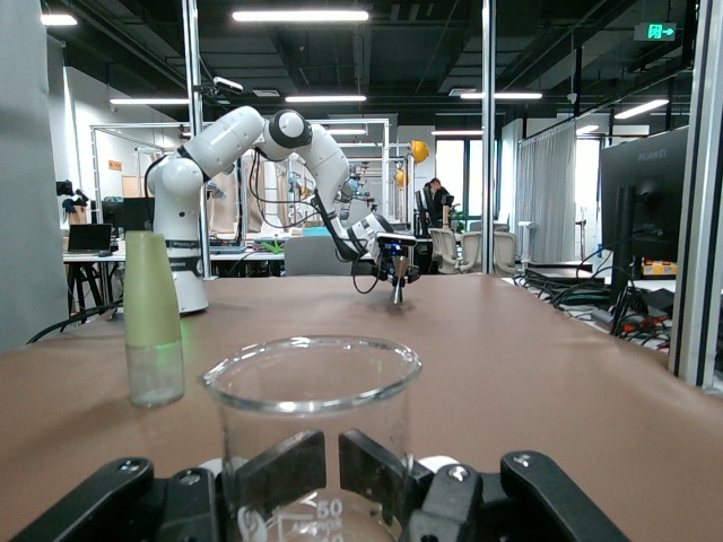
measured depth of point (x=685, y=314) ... 62.3 centimeters.
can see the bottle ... YES.
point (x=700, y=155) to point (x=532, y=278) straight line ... 96.3 centimeters.
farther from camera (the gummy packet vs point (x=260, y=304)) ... Not in the image.
